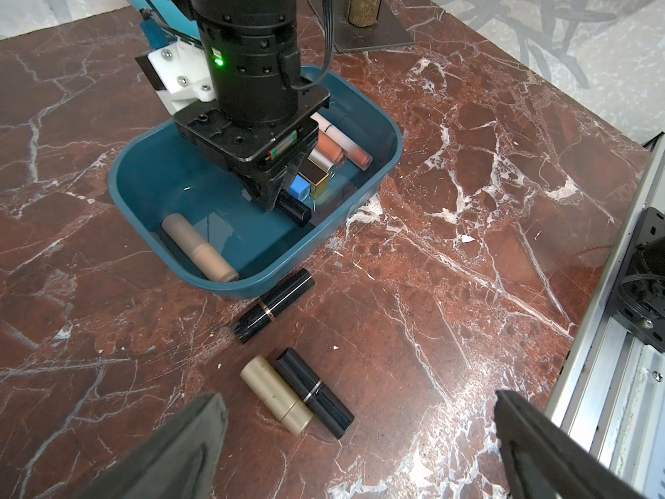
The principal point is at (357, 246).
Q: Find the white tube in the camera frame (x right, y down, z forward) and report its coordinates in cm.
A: (-3.7, -13.9, 34.2)
